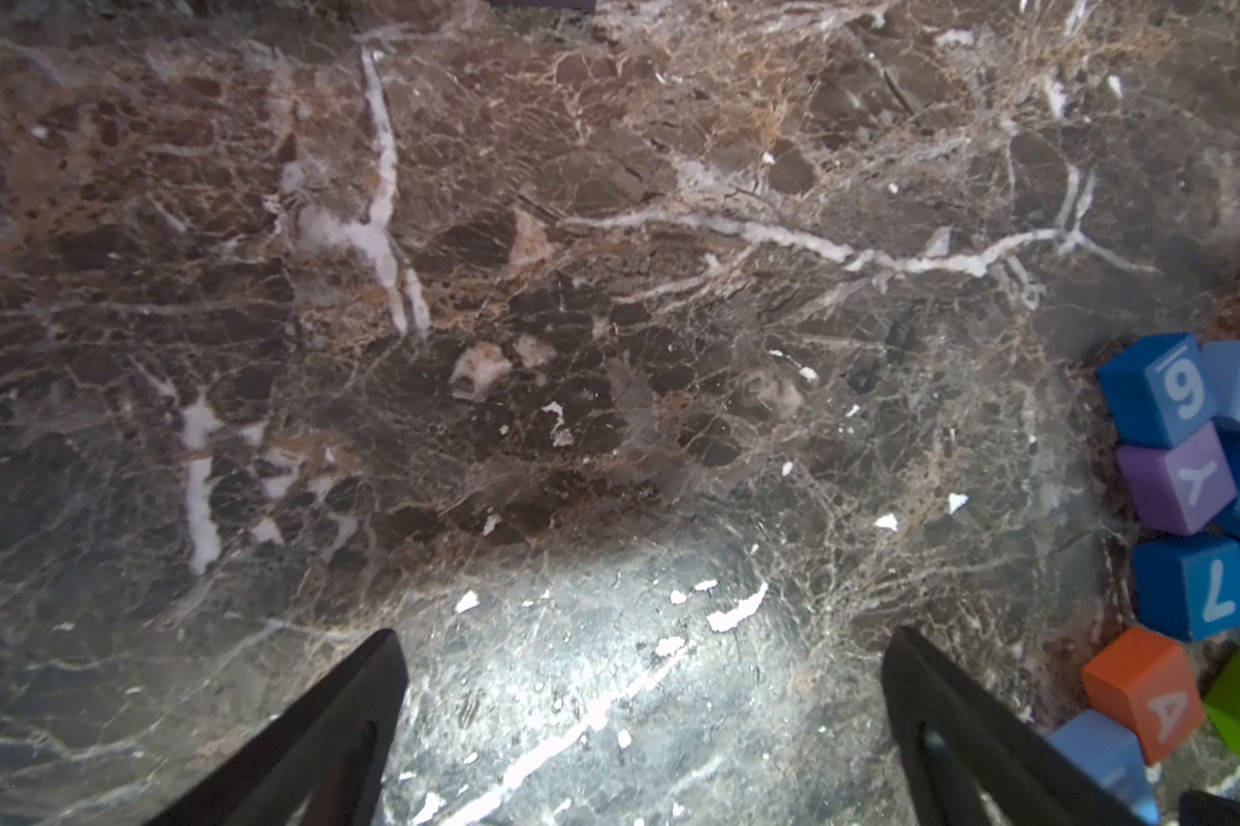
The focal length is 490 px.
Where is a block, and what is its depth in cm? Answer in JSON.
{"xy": [1140, 678], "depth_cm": 16.7}
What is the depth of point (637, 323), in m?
0.14
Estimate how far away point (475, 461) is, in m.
0.13
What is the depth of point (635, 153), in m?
0.14
